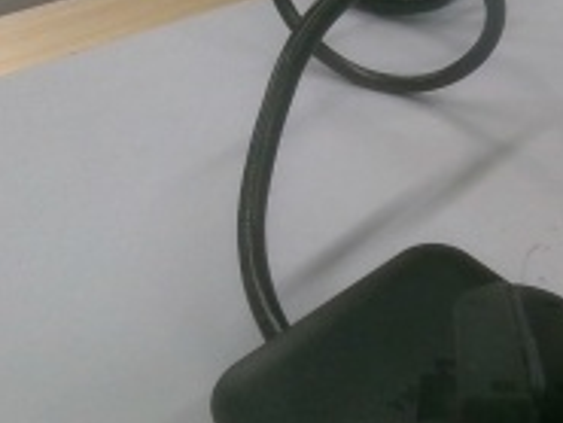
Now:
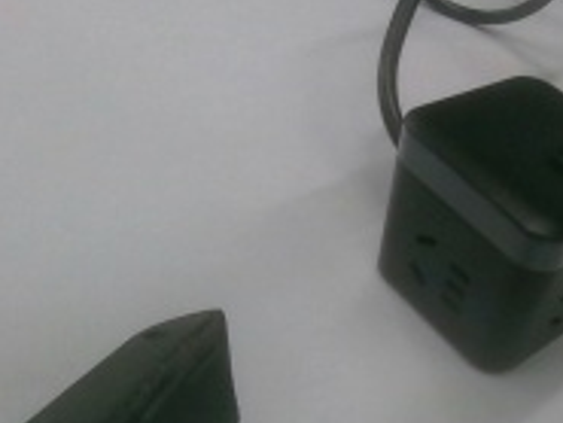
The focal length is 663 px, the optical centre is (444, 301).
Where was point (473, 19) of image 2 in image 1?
[398, 87]
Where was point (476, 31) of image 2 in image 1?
[404, 102]
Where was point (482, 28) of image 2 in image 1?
[411, 97]
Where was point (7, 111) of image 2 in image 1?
out of view
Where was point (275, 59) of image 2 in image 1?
[136, 204]
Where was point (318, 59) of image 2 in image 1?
[193, 191]
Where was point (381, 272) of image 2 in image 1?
out of view
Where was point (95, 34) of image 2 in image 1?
out of view
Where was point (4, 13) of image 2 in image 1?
out of view
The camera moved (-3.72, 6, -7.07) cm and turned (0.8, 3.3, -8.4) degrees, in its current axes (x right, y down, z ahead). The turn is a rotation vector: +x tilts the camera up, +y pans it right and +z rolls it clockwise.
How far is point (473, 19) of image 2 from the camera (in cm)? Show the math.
Match in image 1: (398, 87)
Lens distortion: small
Without the rotation = (398, 87) rotated by (-0.8, -3.3, 8.4) degrees = (391, 89)
Shift in x = 391 − 473 = -82 px
Pixels from centre = 391 − 444 = -53 px
Depth = (focal length × move right − pixels from centre × move ahead) ÷ shift = (663 × (-3.72) − (-53) × (-7.07)) ÷ (-82) = (-2466.36 − 374.71) ÷ (-82) = -2841.07 ÷ (-82) = 34.6 cm
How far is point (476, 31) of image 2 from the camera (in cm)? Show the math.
Match in image 1: (404, 102)
Lens distortion: small
Without the rotation = (404, 102) rotated by (-0.8, -3.3, 8.4) degrees = (395, 105)
Shift in x = 395 − 476 = -81 px
Pixels from centre = 395 − 444 = -49 px
Depth = (focal length × move right − pixels from centre × move ahead) ÷ shift = (663 × (-3.72) − (-49) × (-7.07)) ÷ (-81) = (-2466.36 − 346.43) ÷ (-81) = -2812.79 ÷ (-81) = 34.7 cm
